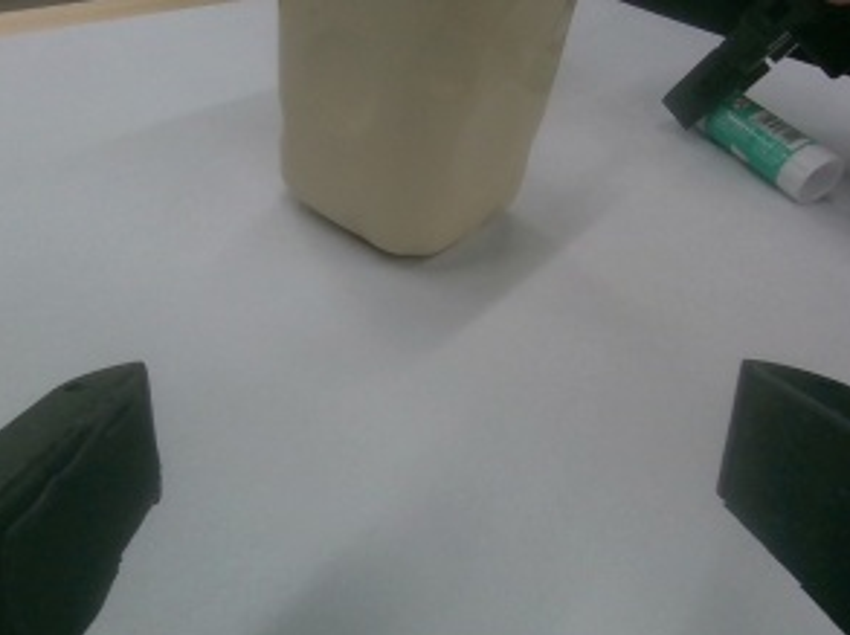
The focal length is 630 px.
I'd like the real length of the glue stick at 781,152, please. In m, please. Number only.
0.069
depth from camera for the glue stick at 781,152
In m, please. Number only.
0.309
